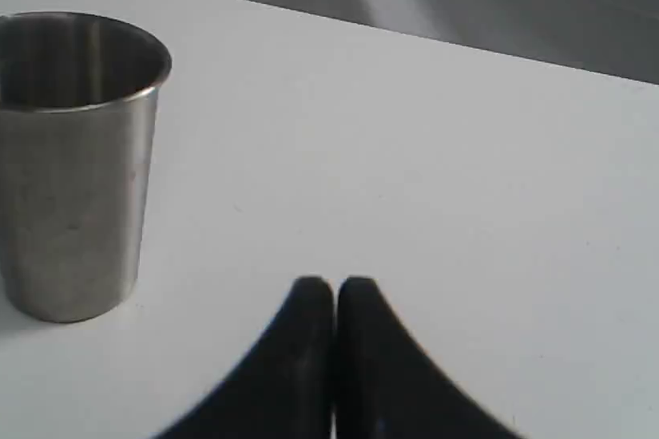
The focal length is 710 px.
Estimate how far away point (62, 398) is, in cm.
30.0
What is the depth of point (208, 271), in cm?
37.8
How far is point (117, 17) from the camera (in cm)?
62.5
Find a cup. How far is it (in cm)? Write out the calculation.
Location: (52, 77)
Edges: (35, 12), (127, 296)
Size in pixels = √((127 − 35)² + (296 − 12)²) = 299 px
Physical size ≈ 13.8 cm
Depth = focal length × physical size ÷ size in pixels = 710 × 13.8 ÷ 299 = 32.8 cm
